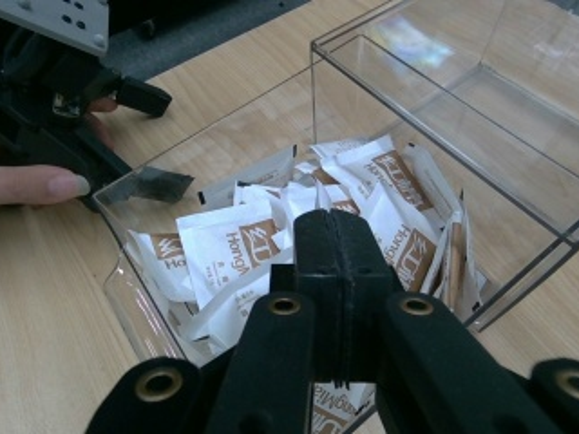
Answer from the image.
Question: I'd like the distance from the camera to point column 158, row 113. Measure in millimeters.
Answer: From the viewpoint of this photo, point column 158, row 113 is 341 mm away.

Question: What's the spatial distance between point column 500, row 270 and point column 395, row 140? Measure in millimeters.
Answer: Point column 395, row 140 lies at a distance from point column 500, row 270 of about 109 mm.

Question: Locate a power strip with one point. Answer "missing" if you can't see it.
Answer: missing

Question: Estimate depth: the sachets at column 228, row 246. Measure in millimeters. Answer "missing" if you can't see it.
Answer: The sachets at column 228, row 246 is at a depth of 198 mm.

